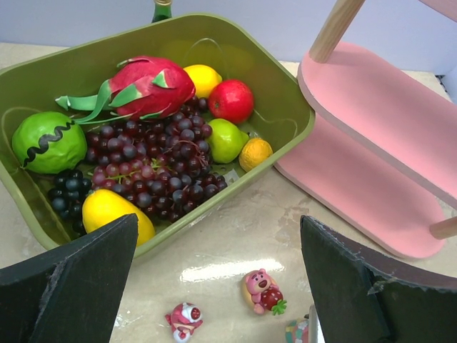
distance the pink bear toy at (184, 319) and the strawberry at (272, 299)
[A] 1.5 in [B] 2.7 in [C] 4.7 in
C

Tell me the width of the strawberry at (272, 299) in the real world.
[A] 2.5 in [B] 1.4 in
B

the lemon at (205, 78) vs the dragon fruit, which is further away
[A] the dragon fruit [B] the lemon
B

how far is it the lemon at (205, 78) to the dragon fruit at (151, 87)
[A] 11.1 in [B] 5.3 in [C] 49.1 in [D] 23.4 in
B

